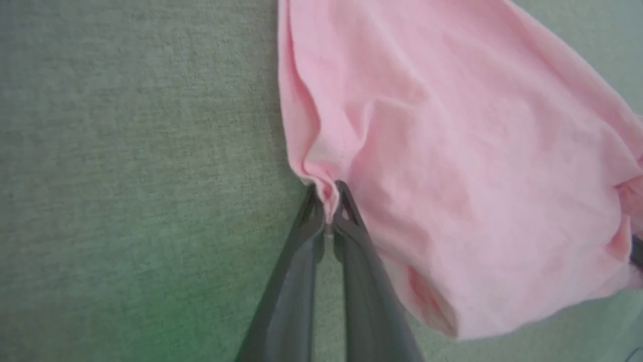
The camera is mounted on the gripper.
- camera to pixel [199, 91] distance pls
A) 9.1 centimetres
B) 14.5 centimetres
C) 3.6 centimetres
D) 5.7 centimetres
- A
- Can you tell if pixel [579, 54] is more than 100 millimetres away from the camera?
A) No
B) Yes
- B
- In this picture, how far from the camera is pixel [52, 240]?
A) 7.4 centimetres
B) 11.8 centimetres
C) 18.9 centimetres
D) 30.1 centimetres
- A
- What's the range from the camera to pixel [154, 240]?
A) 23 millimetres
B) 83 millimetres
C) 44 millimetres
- B
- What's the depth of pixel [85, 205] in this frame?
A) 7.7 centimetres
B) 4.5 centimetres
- A
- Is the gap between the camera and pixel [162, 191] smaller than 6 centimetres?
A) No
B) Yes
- A
